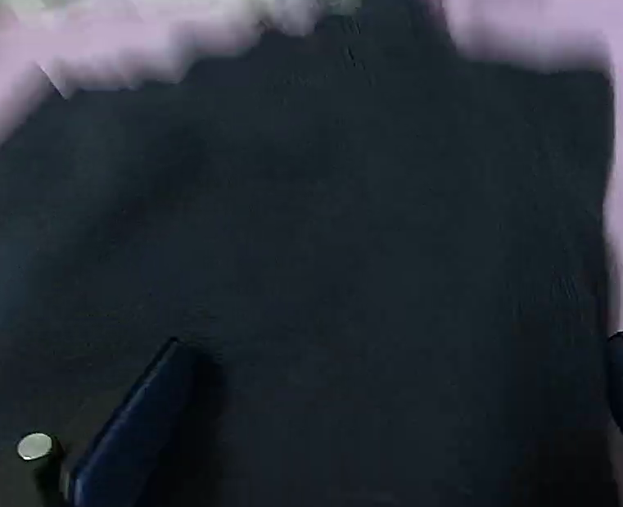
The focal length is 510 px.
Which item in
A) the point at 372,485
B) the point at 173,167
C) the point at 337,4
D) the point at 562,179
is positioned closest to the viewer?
the point at 372,485

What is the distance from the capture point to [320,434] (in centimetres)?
11.0

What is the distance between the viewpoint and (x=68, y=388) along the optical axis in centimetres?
13.5

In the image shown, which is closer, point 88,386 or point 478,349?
point 478,349

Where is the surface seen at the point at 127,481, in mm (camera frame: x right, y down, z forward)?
(-36, 43, 85)

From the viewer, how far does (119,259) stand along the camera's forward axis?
159mm

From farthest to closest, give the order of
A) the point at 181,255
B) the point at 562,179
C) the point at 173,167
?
the point at 173,167
the point at 181,255
the point at 562,179

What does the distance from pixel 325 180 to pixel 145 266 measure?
0.062 metres

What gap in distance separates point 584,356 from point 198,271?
4.16 inches

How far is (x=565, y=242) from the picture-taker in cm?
11.9

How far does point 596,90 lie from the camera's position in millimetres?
147

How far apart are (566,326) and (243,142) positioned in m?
0.121

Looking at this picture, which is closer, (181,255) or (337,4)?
(181,255)

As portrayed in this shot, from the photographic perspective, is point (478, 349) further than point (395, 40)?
No

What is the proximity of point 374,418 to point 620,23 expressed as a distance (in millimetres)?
173

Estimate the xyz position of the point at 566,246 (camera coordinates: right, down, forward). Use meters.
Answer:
(0.064, -0.001, 0.118)

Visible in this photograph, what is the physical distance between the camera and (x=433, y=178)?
139 mm

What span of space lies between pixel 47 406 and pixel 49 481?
73 millimetres

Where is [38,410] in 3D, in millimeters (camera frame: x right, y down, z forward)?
(-84, 48, 133)

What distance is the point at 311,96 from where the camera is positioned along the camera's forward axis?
17.8 centimetres

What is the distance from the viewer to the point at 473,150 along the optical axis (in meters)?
0.140

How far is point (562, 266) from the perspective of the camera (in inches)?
4.53

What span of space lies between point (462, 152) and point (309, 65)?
80 mm
